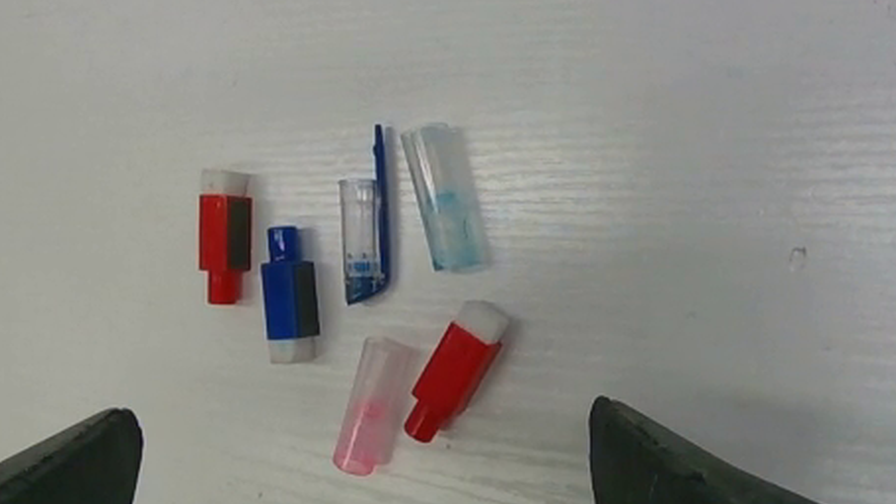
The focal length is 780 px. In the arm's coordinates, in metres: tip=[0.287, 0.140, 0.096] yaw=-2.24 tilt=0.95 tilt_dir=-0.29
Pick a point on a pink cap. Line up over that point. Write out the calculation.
Pink cap: at (377, 396)
Going straight down, the gripper lands at: (475, 391)
Offset right in the picture ≈ -0.030 m
Offset up in the picture ≈ -0.003 m
Picture right, in the arm's axes = (cos(yaw), sin(yaw)) = (cos(-2.24), sin(-2.24)) = (-0.620, -0.784)
Picture up, in the arm's axes = (-sin(yaw), cos(yaw)) = (0.784, -0.620)
Move = offset right · picture right + offset up · picture up = -0.030 · (-0.620, -0.784) + (-0.003) · (0.784, -0.620) = (0.016, 0.025) m
Goal = tip + move = (0.287, 0.140) + (0.016, 0.025) = (0.303, 0.165) m
Length of the move = √(0.016² + 0.025²) = 0.030 m
Lined up to begin with (within 0.02 m)? 0.030 ≥ 0.02, so no
